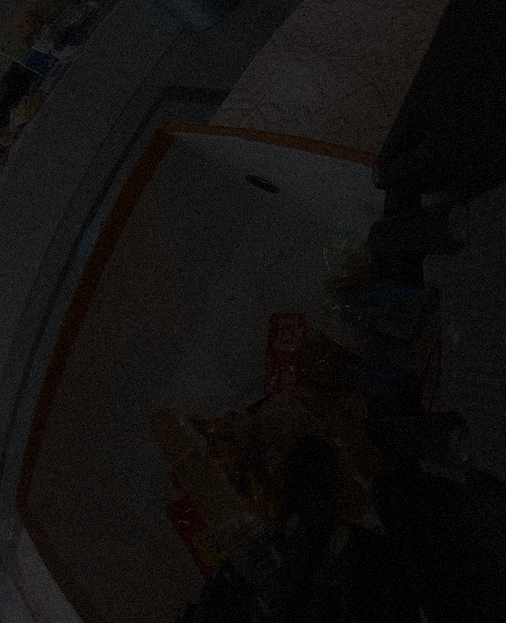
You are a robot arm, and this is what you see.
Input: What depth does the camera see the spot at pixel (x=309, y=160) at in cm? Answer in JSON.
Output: {"answer_cm": 14}
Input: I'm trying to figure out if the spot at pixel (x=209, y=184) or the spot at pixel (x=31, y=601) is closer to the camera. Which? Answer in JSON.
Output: {"answer": "spot at pixel (x=209, y=184)"}
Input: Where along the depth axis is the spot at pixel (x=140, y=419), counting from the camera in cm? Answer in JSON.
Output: {"answer_cm": 27}
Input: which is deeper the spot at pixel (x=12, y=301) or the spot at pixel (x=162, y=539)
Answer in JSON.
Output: {"answer": "spot at pixel (x=12, y=301)"}
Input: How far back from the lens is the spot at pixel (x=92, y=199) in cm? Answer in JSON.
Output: {"answer_cm": 120}
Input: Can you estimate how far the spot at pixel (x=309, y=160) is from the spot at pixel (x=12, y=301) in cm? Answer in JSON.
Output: {"answer_cm": 151}
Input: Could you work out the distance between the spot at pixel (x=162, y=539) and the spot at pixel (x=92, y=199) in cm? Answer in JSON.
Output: {"answer_cm": 121}
